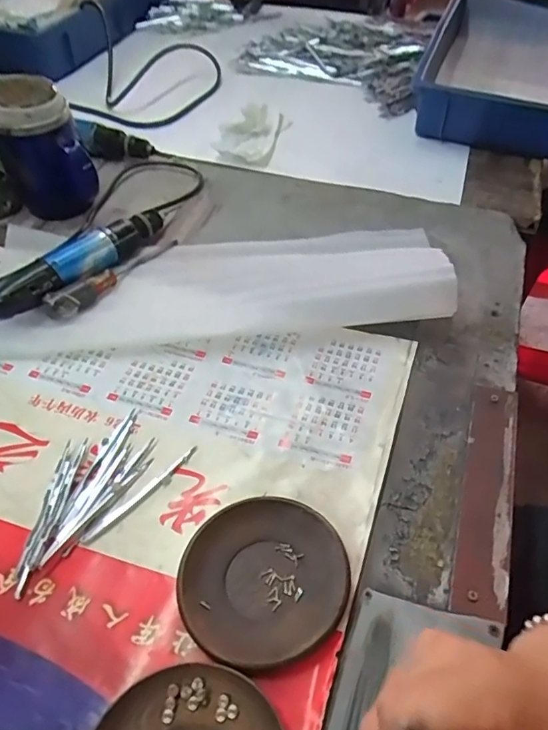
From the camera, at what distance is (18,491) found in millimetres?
421

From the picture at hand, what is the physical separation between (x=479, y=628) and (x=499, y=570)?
1.82 inches

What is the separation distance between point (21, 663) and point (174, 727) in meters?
0.113

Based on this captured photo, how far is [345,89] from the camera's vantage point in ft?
2.973

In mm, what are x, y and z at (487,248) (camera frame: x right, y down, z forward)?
(243, -132, 590)

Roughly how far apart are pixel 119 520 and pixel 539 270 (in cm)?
85.8

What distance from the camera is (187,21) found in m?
1.079

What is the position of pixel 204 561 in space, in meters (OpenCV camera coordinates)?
(-0.049, 0.138, 0.363)

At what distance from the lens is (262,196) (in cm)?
67.8

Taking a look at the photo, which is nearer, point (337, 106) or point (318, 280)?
point (318, 280)

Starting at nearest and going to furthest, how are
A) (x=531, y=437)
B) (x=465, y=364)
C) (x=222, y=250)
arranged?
1. (x=465, y=364)
2. (x=222, y=250)
3. (x=531, y=437)

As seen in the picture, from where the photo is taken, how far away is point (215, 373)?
1.616ft

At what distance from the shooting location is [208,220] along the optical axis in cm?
66.2

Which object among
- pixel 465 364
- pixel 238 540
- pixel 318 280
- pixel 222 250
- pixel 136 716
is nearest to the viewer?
pixel 136 716

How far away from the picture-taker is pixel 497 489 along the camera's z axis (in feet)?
1.300

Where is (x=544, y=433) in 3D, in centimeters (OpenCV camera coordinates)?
(61.7, 15.6, 115.2)

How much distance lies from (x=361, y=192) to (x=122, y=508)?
490 millimetres

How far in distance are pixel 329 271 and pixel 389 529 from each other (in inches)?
10.64

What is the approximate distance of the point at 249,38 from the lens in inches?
41.18

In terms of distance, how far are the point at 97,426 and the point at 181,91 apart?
2.060ft

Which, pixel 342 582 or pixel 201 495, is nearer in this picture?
pixel 342 582

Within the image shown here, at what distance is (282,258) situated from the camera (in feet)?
1.888

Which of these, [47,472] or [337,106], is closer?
[47,472]
